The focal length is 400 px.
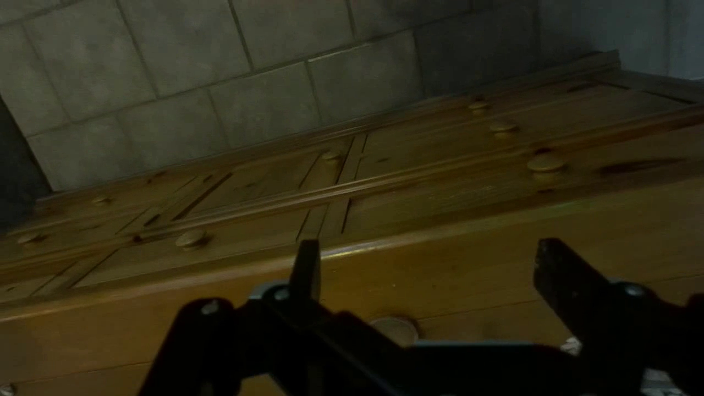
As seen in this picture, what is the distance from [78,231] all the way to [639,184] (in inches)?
38.32

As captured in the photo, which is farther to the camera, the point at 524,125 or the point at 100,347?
the point at 524,125

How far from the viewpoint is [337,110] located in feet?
3.823

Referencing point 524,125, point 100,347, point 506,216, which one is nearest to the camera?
point 506,216

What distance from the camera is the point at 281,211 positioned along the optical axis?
0.634m

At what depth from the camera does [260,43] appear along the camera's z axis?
1.120 meters

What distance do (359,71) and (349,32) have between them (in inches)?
4.04

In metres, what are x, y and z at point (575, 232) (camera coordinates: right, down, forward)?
(0.181, 0.026, 0.329)

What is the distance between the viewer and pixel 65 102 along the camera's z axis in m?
1.226

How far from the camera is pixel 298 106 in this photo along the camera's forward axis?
46.10 inches

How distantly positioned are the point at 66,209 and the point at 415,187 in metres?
1.021

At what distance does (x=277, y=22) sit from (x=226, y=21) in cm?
14.1

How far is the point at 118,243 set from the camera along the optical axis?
705mm

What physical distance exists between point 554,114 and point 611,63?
414mm

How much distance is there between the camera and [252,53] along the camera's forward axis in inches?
44.55

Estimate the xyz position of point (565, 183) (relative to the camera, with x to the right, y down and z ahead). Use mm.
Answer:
(244, -19, 466)

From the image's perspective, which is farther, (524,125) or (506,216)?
(524,125)

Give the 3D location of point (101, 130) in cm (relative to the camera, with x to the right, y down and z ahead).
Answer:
(-78.1, -21.8, 125.2)

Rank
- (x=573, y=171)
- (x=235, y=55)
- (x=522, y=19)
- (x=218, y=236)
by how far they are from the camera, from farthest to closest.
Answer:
(x=235, y=55), (x=522, y=19), (x=218, y=236), (x=573, y=171)

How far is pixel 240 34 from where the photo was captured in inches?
43.94

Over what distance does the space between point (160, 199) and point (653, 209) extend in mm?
917

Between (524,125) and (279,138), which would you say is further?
(279,138)

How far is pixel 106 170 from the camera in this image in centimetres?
130.4
